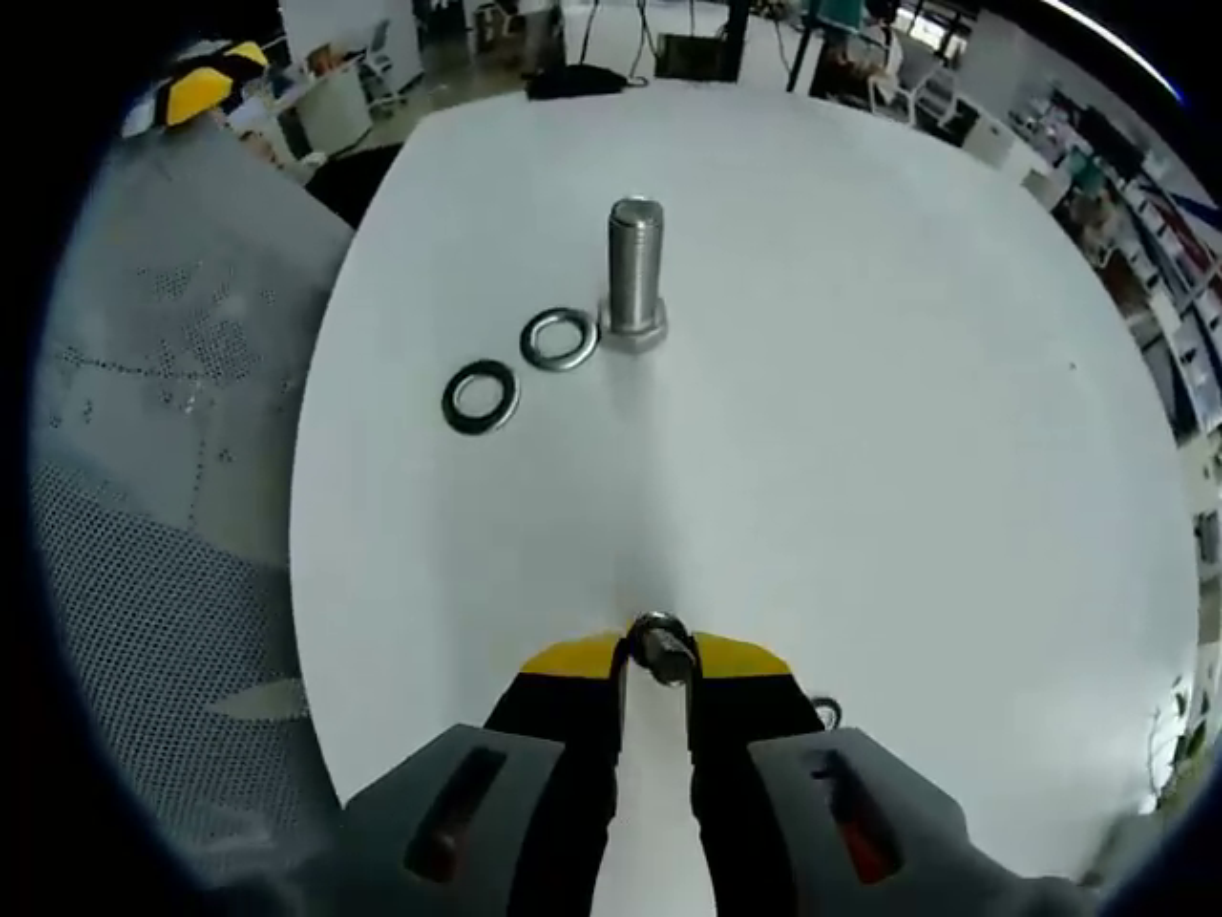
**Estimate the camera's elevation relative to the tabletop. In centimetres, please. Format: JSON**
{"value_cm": 14.7}

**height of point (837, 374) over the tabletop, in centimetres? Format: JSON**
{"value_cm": 0.0}

